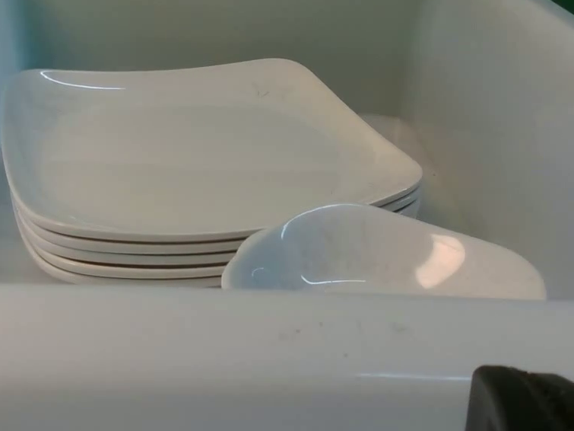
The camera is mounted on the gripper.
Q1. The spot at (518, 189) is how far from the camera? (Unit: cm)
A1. 41.1 cm

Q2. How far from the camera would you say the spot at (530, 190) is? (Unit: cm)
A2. 39.7 cm

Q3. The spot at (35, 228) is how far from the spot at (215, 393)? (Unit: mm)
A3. 247 mm

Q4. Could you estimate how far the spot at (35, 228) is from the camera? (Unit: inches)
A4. 13.5 in

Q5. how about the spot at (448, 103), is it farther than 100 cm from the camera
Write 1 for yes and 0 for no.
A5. 0

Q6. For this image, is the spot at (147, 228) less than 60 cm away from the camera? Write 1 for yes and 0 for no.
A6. 1

